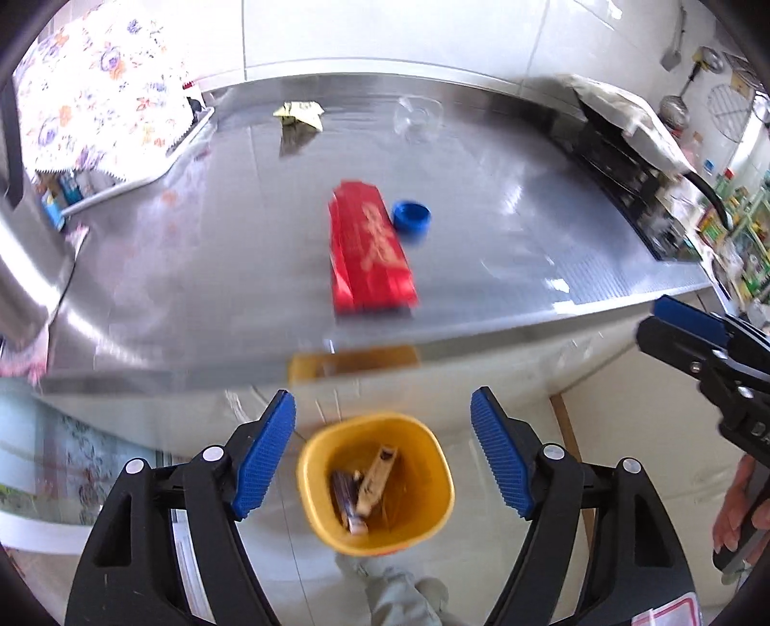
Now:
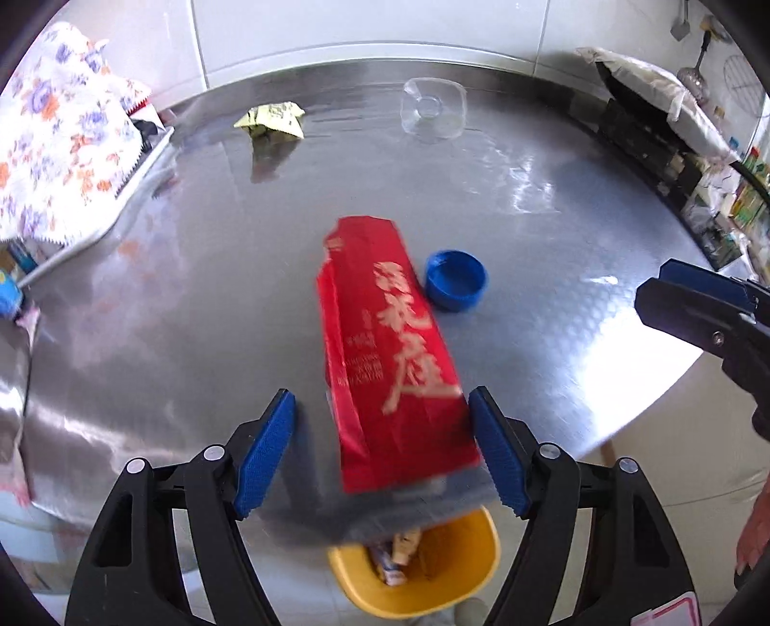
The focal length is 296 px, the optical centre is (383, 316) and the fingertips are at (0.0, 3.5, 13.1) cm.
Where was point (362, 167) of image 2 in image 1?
[362, 155]
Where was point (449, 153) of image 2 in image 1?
[428, 152]
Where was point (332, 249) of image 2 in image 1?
[336, 196]
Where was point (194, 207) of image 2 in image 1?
[225, 173]
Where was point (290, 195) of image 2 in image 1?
[306, 171]
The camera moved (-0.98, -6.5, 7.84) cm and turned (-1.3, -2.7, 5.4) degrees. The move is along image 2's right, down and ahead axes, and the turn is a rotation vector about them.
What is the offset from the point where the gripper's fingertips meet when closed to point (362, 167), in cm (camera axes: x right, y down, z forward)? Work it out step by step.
Same point in image 1: (362, 155)
Lens distortion: too large to triangulate
Depth ≈ 22.0 cm
Right of the camera ≈ -1.7 cm
Down from the camera ≈ -12.2 cm
From the fingertips = (right, down, depth) − fingertips = (-1.7, -12.2, 22.0) − (0.0, 3.5, 13.1) = (-1.7, -15.7, 8.9) cm
If I closed now, would that point be between the fingertips? no
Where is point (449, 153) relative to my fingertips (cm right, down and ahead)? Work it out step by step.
Same point in image 1: (428, 152)
Lens distortion: too large to triangulate
Depth ≈ 23.8 cm
Right of the camera ≈ 6.1 cm
Down from the camera ≈ -15.0 cm
From the fingertips = (right, down, depth) − fingertips = (6.1, -15.0, 23.8) − (0.0, 3.5, 13.1) = (6.1, -18.5, 10.7) cm
If I closed now, would that point be between the fingertips? no
